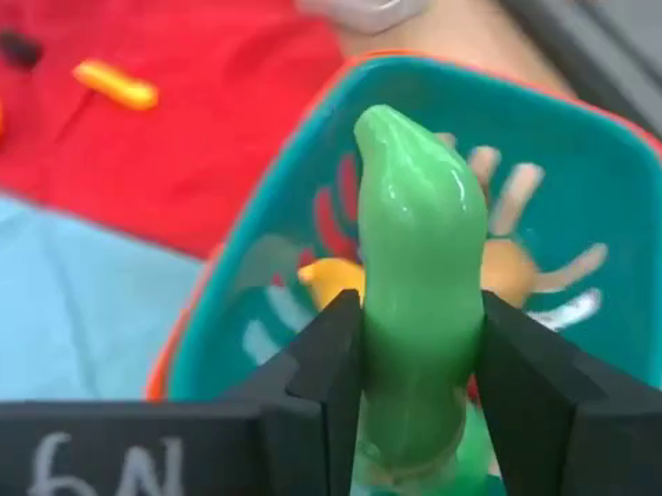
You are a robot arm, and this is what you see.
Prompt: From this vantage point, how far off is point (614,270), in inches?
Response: About 7.6 inches from the camera.

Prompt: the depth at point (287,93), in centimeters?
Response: Estimated at 33.3 centimeters.

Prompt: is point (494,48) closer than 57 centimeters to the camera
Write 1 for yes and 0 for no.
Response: 1

